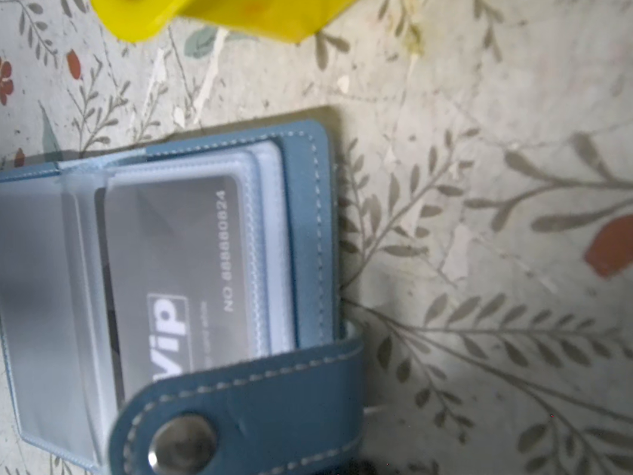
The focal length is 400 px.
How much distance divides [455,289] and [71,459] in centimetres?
15.4

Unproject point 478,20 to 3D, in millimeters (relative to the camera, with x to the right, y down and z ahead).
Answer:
(30, -37, 73)

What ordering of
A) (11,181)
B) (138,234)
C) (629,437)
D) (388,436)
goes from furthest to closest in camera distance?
(11,181) → (138,234) → (388,436) → (629,437)

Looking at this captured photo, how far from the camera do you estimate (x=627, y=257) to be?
0.207ft

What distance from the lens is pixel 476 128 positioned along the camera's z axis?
0.07 meters

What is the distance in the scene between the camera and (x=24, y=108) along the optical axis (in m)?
0.16

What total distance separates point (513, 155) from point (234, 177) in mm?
58

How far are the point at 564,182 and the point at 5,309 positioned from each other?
19.7 centimetres

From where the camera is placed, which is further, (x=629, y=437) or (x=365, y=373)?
(x=365, y=373)

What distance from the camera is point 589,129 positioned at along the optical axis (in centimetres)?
6.5

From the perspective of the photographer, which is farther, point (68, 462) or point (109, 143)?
point (68, 462)

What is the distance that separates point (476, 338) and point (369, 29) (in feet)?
0.20

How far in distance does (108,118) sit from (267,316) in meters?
0.08

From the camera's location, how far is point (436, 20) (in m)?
0.08

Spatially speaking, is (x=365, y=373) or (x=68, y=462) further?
(x=68, y=462)

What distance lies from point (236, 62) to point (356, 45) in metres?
0.03

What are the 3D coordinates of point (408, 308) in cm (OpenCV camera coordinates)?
(2.0, 1.4, 8.4)

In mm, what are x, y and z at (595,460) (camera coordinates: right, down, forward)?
(50, 37, 67)

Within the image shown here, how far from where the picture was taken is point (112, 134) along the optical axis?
0.431 ft

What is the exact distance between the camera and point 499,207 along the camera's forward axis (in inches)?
2.88

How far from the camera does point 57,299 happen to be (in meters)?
0.14

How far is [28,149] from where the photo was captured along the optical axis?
158 mm

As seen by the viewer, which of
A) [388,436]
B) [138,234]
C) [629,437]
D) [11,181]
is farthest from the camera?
[11,181]
